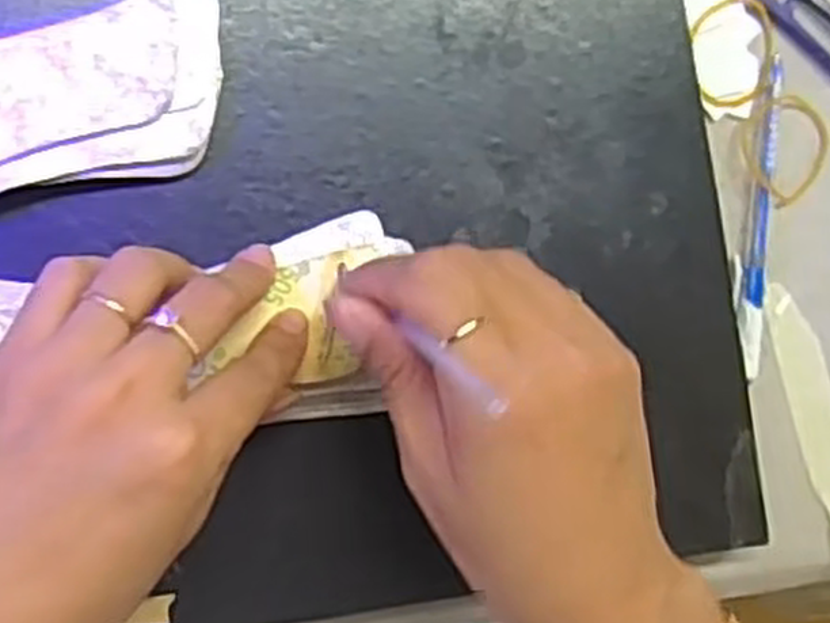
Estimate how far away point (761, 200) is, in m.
0.424
